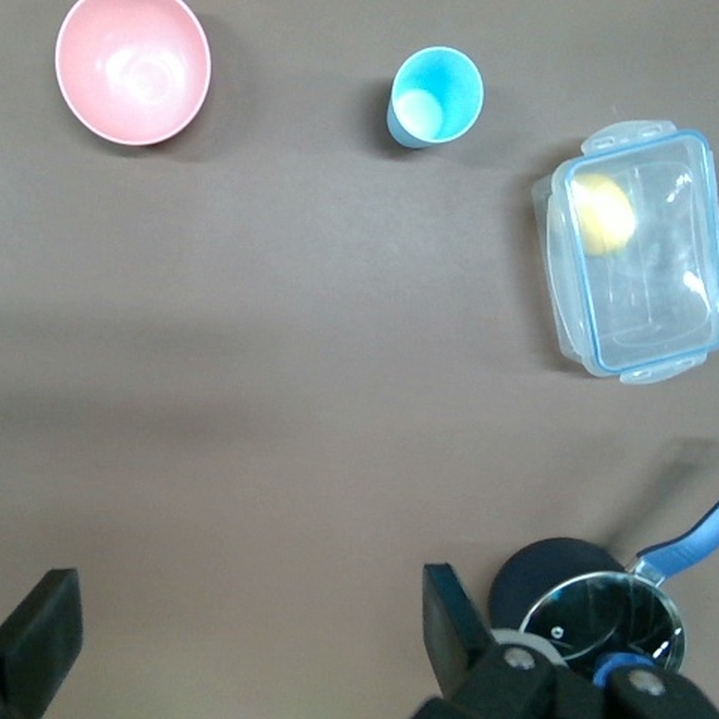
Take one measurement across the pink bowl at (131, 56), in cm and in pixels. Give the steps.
Actual span: about 13.6 cm
Opposite edges: (57, 72), (210, 72)
Span in pixels = 210 - 57 = 153 px
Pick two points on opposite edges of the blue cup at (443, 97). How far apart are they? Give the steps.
Actual span: about 8.4 cm
Opposite edges: (391, 97), (483, 97)
Span in pixels = 483 - 391 = 92 px
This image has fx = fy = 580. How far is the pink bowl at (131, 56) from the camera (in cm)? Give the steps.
Depth = focal length * actual span / span in pixels = 580 * 13.6 / 153 = 51.6 cm
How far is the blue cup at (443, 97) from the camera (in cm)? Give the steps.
Depth = focal length * actual span / span in pixels = 580 * 8.4 / 92 = 53.0 cm
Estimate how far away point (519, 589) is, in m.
0.598
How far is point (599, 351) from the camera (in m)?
0.534
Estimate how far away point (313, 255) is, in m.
0.582
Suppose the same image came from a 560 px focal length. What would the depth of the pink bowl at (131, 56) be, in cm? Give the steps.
Depth = focal length * actual span / span in pixels = 560 * 13.6 / 153 = 49.8 cm
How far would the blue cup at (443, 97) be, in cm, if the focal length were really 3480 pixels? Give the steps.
Depth = focal length * actual span / span in pixels = 3480 * 8.4 / 92 = 317.7 cm
